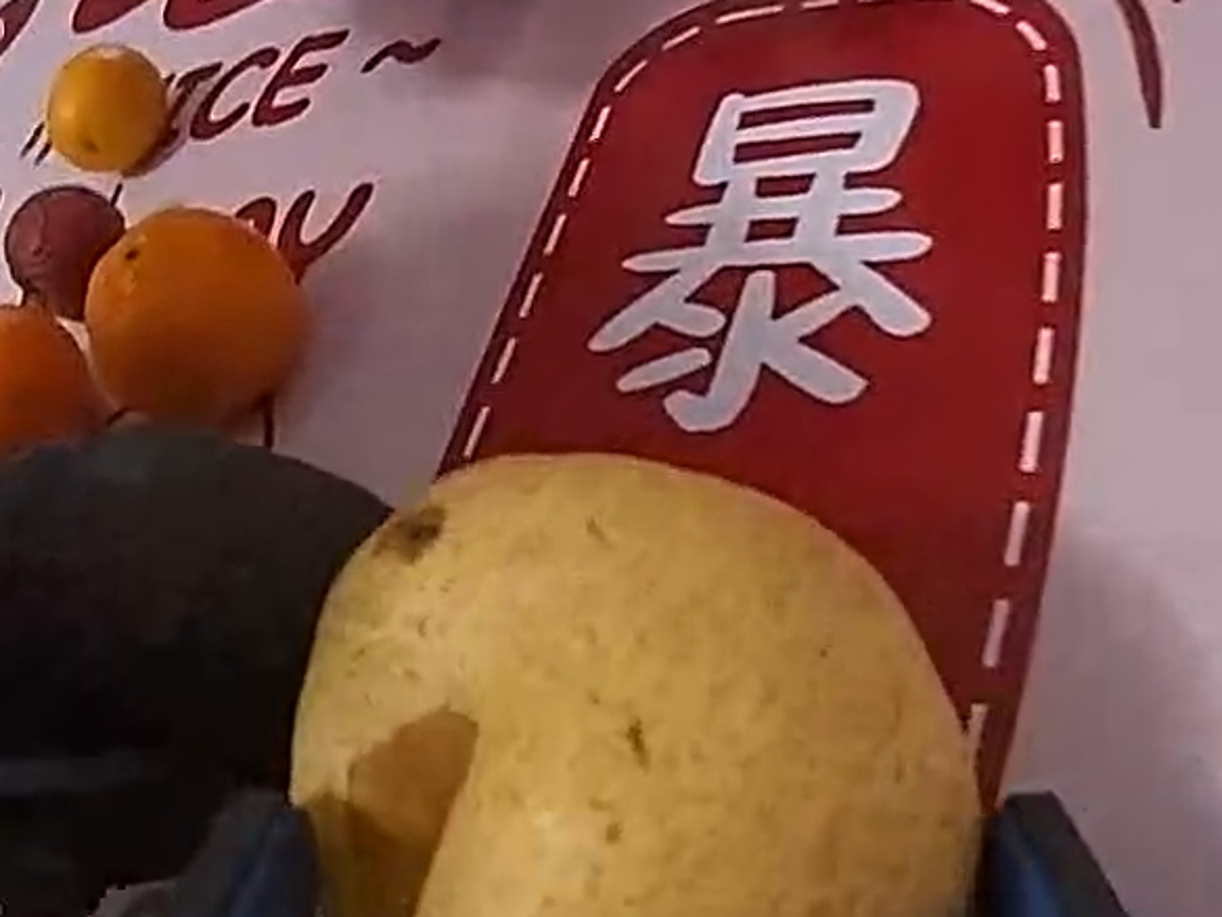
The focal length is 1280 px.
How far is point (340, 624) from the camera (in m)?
0.119
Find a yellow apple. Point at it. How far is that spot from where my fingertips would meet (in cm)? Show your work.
Where the fingertips would meet: at (652, 832), depth ≈ 12.9 cm
Yellow apple: at (630, 773), depth ≈ 9.9 cm
Forward = object depth − fingertip depth = 9.9 − 12.9 = -3.0 cm
Right of the fingertips ≈ -0.2 cm
Down from the fingertips ≈ -1.3 cm
Straight-line distance = √(forward² + right² + down²) = √((-3.0)² + (-0.2)² + (-1.3)²) = 3.3 cm
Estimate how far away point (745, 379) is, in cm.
18.3
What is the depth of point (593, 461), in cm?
12.1
